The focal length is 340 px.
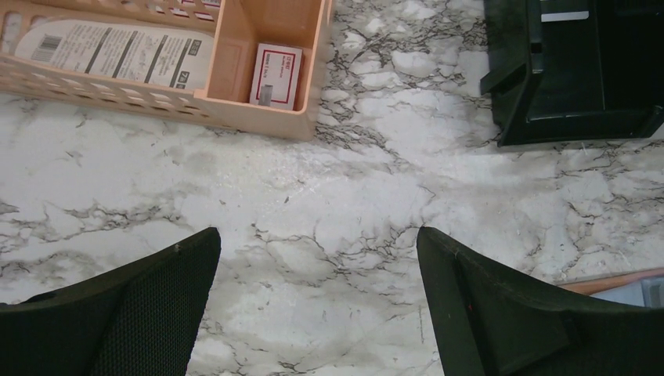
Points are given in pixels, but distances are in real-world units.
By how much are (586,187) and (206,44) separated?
352 mm

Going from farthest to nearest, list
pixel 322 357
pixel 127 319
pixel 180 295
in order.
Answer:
pixel 322 357 → pixel 180 295 → pixel 127 319

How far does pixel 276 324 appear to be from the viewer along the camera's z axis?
289 mm

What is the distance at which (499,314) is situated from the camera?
0.079 metres

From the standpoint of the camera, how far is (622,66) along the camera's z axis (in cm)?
27.6

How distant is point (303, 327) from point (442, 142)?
199 millimetres

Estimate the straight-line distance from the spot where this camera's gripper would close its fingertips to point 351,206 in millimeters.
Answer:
146

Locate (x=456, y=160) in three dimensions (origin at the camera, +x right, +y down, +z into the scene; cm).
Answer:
(10.5, -2.8, 29.5)

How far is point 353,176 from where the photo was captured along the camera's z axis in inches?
11.59

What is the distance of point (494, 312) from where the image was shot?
3.19 inches

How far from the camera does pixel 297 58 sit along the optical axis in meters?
0.282

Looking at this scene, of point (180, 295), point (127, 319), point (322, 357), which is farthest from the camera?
point (322, 357)

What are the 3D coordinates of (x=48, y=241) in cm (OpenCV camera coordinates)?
(-24.9, 4.3, 29.2)

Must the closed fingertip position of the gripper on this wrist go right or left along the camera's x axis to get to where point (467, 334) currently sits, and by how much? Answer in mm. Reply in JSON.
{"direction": "right", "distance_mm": 45}

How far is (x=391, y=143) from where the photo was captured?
0.970ft

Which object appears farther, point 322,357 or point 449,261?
point 322,357

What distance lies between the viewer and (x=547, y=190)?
294mm

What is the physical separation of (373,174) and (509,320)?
0.225m

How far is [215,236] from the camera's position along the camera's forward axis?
14.6 cm

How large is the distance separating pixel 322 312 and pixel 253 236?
88mm

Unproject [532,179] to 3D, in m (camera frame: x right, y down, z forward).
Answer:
(0.173, -0.011, 0.295)

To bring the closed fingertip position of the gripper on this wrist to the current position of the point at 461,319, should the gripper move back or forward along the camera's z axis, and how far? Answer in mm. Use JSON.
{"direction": "back", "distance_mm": 48}

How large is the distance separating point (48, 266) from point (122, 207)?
0.082 metres

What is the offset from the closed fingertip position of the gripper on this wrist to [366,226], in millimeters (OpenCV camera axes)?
(35, 11, 143)

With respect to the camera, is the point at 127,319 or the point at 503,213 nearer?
the point at 127,319

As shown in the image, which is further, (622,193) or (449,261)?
(622,193)

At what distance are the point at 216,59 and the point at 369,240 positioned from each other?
0.592 ft
